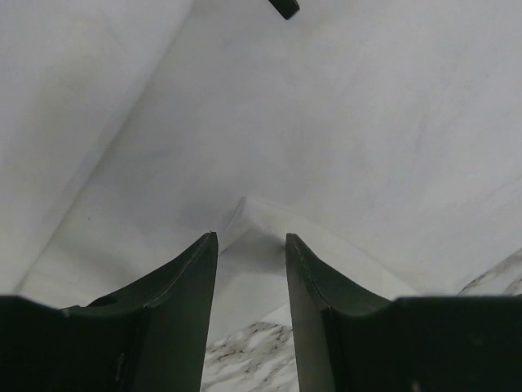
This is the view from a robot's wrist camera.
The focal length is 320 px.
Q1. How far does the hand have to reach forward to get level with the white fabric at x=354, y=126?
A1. About 3.5 centimetres along the axis.

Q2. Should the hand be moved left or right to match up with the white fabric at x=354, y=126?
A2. Right.

